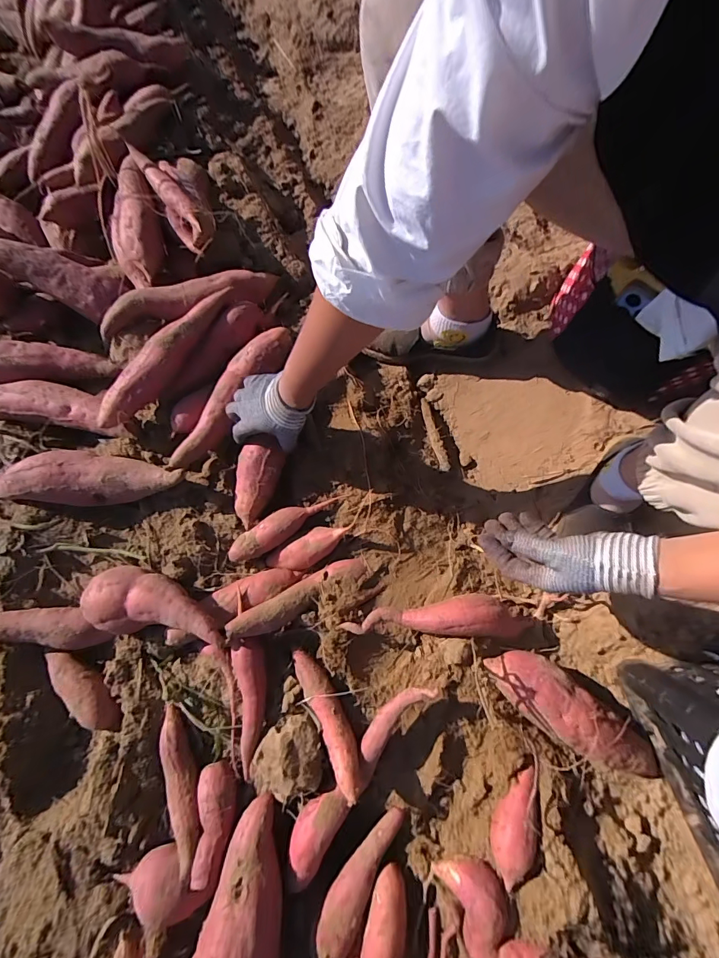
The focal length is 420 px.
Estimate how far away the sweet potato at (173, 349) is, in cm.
61.6
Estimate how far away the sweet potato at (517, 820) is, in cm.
49.6
